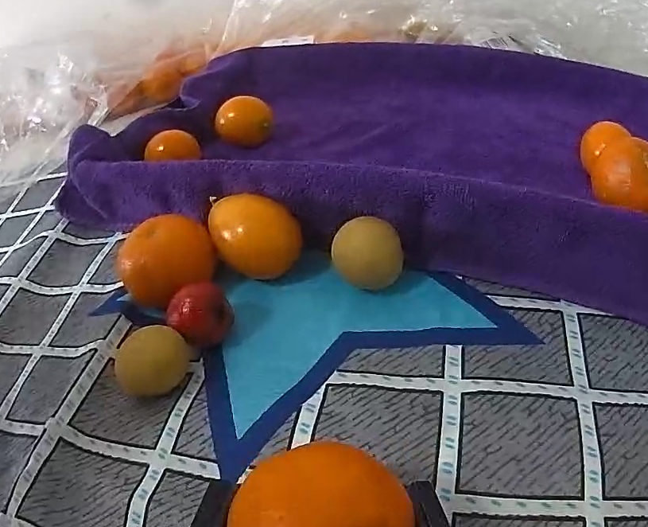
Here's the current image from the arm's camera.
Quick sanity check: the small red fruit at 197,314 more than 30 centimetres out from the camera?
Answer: no
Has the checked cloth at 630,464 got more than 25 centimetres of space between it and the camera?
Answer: no
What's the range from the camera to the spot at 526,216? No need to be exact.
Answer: around 16 centimetres
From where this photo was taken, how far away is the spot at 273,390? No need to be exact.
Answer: around 15 centimetres
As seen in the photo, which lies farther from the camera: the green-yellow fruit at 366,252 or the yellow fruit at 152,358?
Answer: the green-yellow fruit
